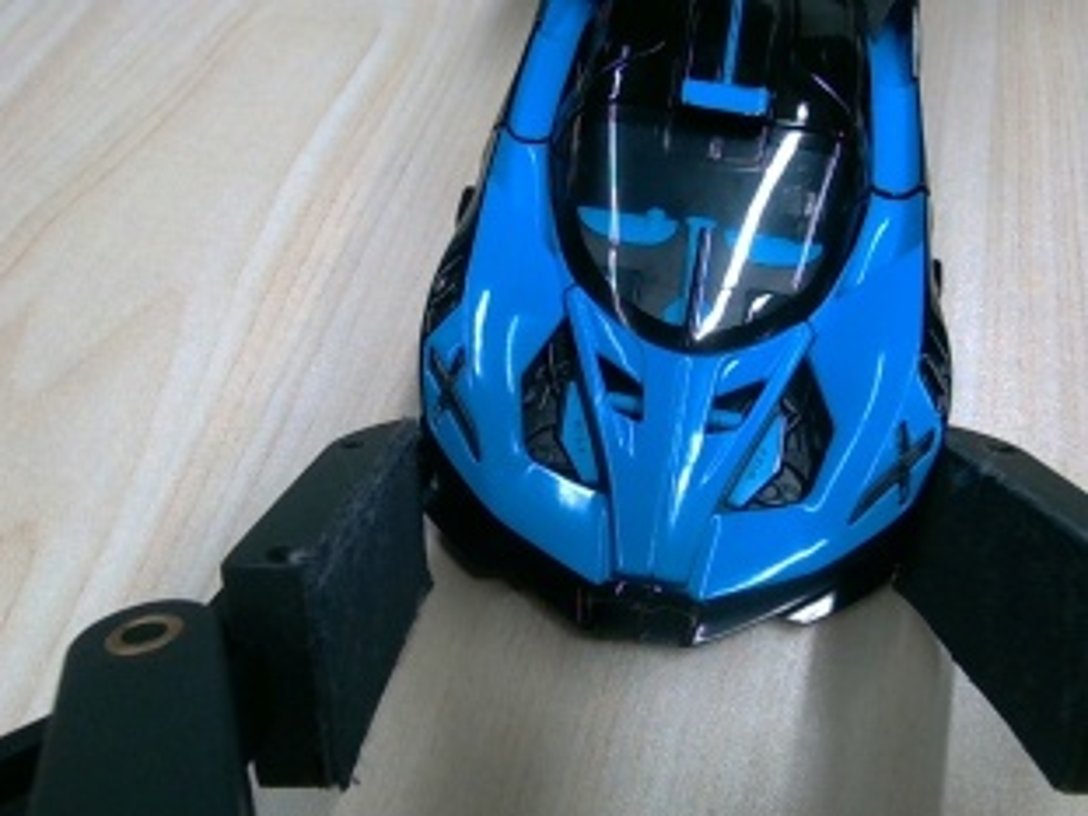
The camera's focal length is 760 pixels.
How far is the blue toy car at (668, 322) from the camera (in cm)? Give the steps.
True size ≈ 5.9 cm
Endpoints: (425, 322), (939, 322)
Size in pixels = 939 − 425 = 514 px
Depth = focal length × true size / size in pixels = 760 × 5.9 / 514 = 8.7 cm
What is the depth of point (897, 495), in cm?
8.2
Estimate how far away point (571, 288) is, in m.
0.086
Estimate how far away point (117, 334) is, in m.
0.123
